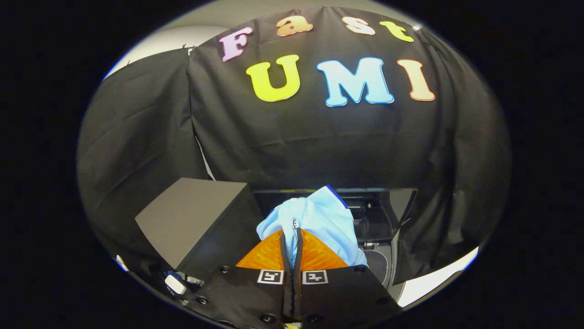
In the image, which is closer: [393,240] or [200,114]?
[393,240]

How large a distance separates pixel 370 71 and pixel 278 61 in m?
0.494

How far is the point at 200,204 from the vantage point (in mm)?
332

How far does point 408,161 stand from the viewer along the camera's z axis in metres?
0.699

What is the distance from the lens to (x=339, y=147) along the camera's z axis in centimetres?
79.1

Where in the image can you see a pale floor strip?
(433,283)

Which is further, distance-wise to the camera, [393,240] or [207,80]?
[207,80]

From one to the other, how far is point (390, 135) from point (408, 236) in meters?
0.930

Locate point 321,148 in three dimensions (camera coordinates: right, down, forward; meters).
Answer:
(0.145, -0.145, 0.822)

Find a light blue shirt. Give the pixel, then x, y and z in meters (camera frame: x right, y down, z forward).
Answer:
(319, 220), at (0.023, 0.057, 0.143)

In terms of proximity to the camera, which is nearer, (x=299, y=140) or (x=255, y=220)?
(x=255, y=220)

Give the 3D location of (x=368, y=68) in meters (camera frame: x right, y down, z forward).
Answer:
(0.360, -0.585, 0.503)

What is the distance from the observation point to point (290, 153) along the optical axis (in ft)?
2.906

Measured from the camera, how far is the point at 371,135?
2.301ft

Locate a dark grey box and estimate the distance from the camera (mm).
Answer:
[191, 220], 276 mm

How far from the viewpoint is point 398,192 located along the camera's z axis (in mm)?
264

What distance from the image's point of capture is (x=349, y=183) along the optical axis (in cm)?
88.3

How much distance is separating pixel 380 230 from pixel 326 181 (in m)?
0.599

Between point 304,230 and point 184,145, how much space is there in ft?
3.458

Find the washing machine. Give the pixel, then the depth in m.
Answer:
[387,214], 0.295 m

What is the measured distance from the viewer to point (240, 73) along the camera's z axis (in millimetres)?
669
